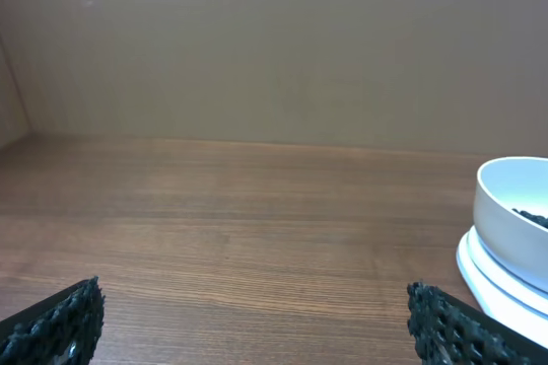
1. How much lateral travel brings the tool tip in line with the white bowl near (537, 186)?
Looks like 29.1 centimetres right.
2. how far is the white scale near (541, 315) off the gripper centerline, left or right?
Around 22.6 centimetres right.
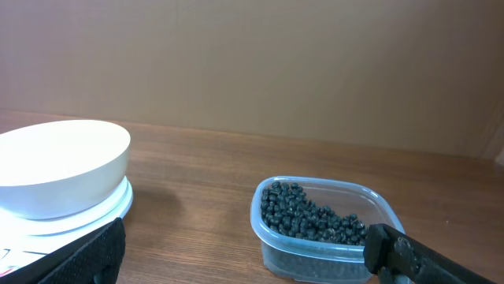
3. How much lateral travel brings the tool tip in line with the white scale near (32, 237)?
Looks like 24.1 centimetres left.
